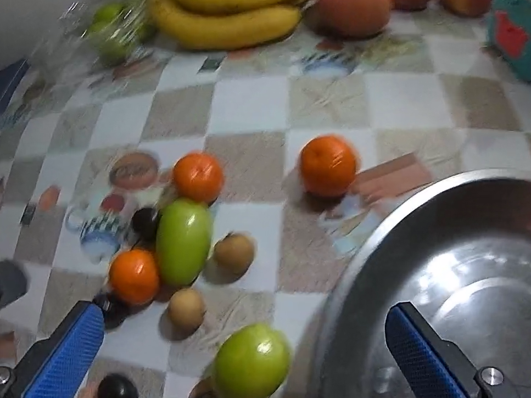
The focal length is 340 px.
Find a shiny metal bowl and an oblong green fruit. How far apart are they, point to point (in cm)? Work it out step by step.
Shiny metal bowl: at (510, 268), depth ≈ 16.6 cm
Oblong green fruit: at (183, 238), depth ≈ 20.6 cm
Offset across the image ≈ 21.3 cm
Depth offset = 20.6 - 16.6 = 4.0 cm
Straight-line distance = √(offset across the image² + depth offset²) = √(21.3² + 4.0²) = 21.7 cm
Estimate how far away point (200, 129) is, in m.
0.280
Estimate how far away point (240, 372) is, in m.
0.160
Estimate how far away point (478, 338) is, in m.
0.157
